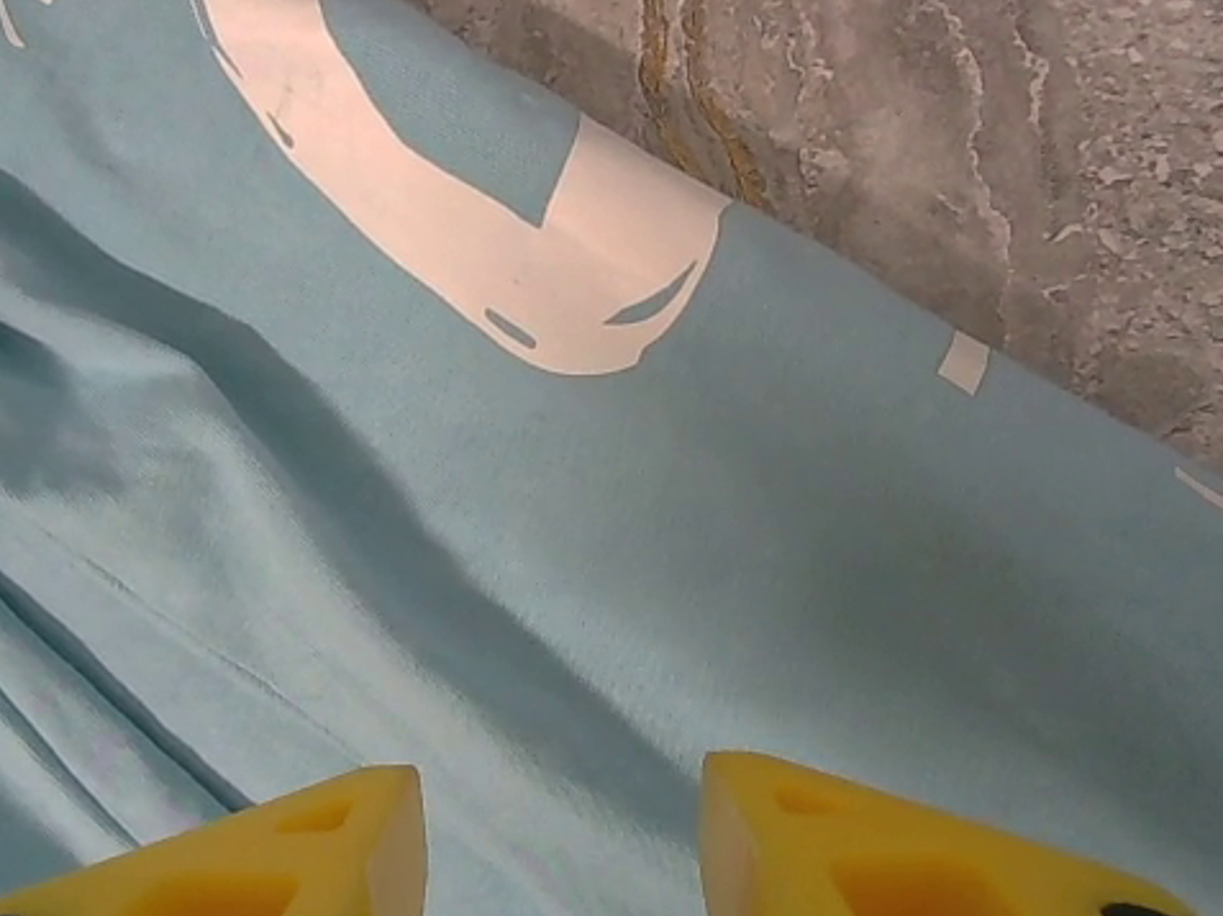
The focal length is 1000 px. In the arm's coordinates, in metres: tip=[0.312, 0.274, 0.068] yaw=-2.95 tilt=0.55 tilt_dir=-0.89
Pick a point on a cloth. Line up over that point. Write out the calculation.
Cloth: at (247, 406)
Where the gripper would land: (649, 697)
Error right in the image ≈ -0.061 m
Error up in the image ≈ 0.041 m
Image right, in the arm's axes = (cos(yaw), sin(yaw)) = (cos(-2.95), sin(-2.95)) = (-0.982, -0.190)
Image up, in the arm's axes = (-sin(yaw), cos(yaw)) = (0.190, -0.982)
Move = error right × image right + error up × image up = -0.061 × (-0.982, -0.190) + 0.041 × (0.190, -0.982) = (0.068, -0.029) m
Target = tip + move = (0.312, 0.274) + (0.068, -0.029) = (0.380, 0.245) m
Distance to move = √(0.068² + (-0.029)²) = 0.074 m
Lined up to begin with (within 0.02 m)? 0.074 ≥ 0.02, so no
